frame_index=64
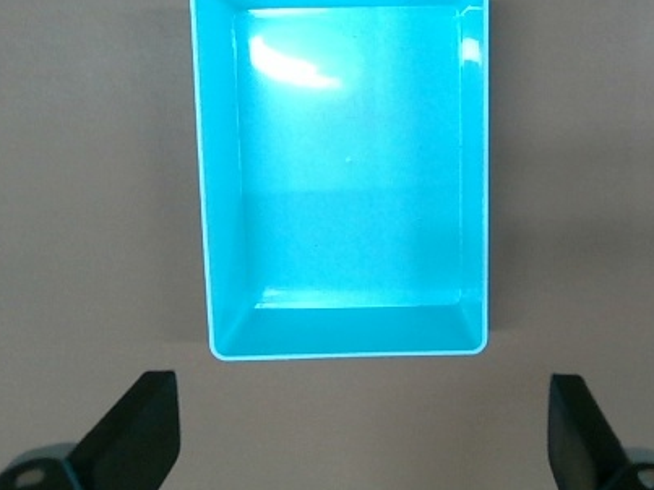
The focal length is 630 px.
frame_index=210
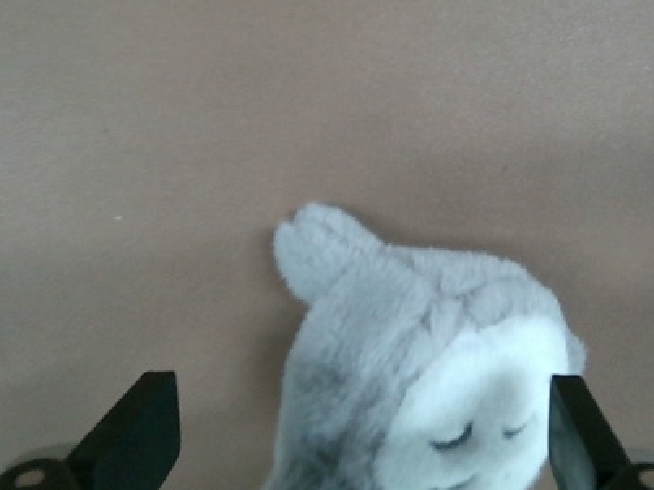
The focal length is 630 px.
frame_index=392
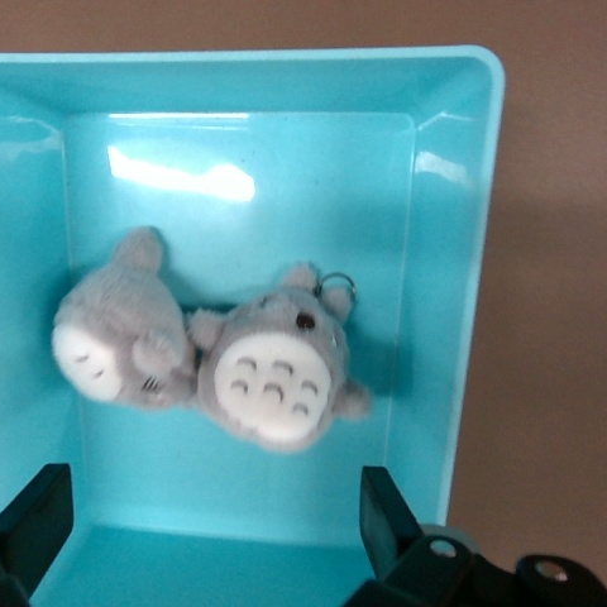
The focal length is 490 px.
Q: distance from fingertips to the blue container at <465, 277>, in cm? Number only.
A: 14.3
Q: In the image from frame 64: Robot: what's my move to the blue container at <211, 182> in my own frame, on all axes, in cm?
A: left by 15.4 / up by 2.0 / forward by 37.8
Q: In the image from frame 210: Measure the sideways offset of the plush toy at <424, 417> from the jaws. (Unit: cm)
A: right by 1.5
